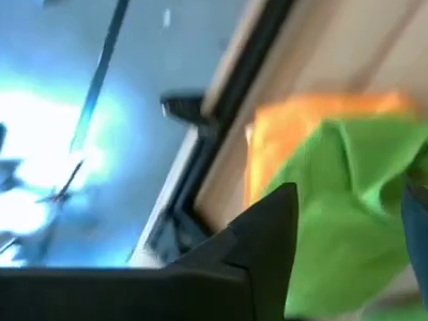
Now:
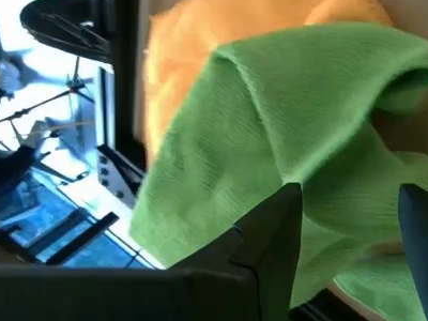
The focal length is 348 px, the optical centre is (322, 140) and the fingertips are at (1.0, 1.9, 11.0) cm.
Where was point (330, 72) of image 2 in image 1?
[390, 137]
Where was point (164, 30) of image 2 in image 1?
[272, 114]
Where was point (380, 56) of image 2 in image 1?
[418, 130]
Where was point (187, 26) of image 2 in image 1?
[292, 112]
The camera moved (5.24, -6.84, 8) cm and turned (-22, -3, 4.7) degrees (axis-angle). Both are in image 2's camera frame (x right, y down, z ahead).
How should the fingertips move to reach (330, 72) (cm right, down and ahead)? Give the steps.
Same point in image 1: (390, 137)
Lens distortion: small
Corrected for the turn = (390, 137) rotated by (22, 3, -4.7) degrees = (410, -12)
Parallax in y = -12 - 72 = -84 px
Pixels from centre = -12 - 140 = -152 px
Depth = (focal length * move down - pixels from centre * move ahead) / parallax = (348 * (-6.84) - (-152) * 8) / (-84) = (-2380.32 - (-1216)) / (-84) = -1164.32 / (-84) = 13.9 cm
Right of the camera = (x - centre x) * depth / focal length = (330 - 322) * 13.9 / 348 = 0.3 cm
Down from the camera = (y - centre y) * depth / focal length = (72 - 140) * 13.9 / 348 = -2.7 cm
Offset = (right, down, depth) - fingertips = (0.3, -2.7, 13.9) - (1.0, 1.9, 11.0) = (-0.7, -4.6, 2.9) cm
Between the fingers? no
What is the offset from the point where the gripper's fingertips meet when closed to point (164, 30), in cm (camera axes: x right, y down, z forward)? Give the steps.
Same point in image 1: (272, 114)
Lens distortion: small
Corrected for the turn = (272, 114) rotated by (22, 3, -4.7) degrees = (278, -27)
Parallax in x = 278 - 164 = 114 px
Pixels from centre = 278 - 322 = -44 px
Depth = (focal length * move right - pixels from centre * move ahead) / parallax = (348 * 5.24 - (-44) * 8) / 114 = (1823.52 - (-352)) / 114 = 2175.52 / 114 = 19.1 cm
Right of the camera = (x - centre x) * depth / focal length = (164 - 322) * 19.1 / 348 = -8.7 cm
Down from the camera = (y - centre y) * depth / focal length = (30 - 140) * 19.1 / 348 = -6.0 cm
Offset = (right, down, depth) - fingertips = (-8.7, -6.0, 19.1) - (1.0, 1.9, 11.0) = (-9.7, -7.9, 8.1) cm
Between the fingers? no
